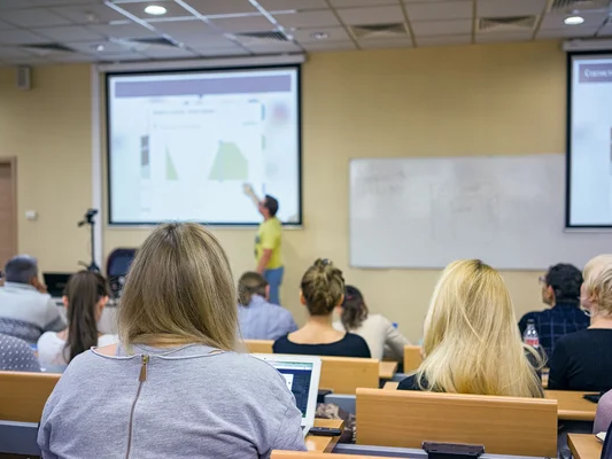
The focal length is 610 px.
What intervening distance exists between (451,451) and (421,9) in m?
4.00

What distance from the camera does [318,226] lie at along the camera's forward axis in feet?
20.7

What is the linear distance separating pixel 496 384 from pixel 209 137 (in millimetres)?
5144

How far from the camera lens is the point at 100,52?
6.29 meters

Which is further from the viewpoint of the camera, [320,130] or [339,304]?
[320,130]

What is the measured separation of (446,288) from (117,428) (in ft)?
3.59

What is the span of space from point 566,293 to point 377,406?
1822 millimetres

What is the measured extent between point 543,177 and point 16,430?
509 cm

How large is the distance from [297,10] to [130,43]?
1.92 metres

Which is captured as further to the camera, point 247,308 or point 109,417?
point 247,308

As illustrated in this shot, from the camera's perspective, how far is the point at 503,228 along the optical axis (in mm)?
5891

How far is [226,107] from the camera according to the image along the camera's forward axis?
6.48 metres

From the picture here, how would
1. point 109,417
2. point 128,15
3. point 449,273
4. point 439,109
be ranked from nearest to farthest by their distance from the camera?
point 109,417
point 449,273
point 128,15
point 439,109

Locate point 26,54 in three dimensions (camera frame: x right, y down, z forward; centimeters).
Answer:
(-290, -182, 642)

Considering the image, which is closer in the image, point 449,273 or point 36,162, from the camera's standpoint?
point 449,273

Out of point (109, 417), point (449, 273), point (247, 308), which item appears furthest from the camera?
point (247, 308)

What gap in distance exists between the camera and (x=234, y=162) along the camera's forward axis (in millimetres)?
6478

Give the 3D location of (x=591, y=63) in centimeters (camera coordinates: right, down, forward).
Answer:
(266, -154, 568)

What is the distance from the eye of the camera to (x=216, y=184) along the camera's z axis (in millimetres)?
6543

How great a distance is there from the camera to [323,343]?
2804mm

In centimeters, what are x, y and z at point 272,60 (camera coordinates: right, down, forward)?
(-34, -172, 627)

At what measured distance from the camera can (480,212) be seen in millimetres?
5933

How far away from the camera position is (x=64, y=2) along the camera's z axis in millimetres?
4773
